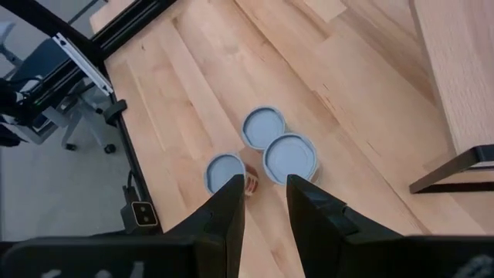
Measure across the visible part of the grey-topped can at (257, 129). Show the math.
Actual span: about 6.3 cm
Edge pixels: (244, 141), (279, 112)
Span in pixels = sqrt((279 - 244)^2 + (141 - 112)^2) = 45 px
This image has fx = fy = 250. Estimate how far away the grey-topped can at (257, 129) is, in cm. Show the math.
Depth = focal length * actual span / span in pixels = 250 * 6.3 / 45 = 35.0 cm
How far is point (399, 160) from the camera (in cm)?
32.9
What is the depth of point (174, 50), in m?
0.540
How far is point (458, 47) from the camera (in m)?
0.207
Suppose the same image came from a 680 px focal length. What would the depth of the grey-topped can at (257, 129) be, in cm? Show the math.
Depth = focal length * actual span / span in pixels = 680 * 6.3 / 45 = 95.2 cm
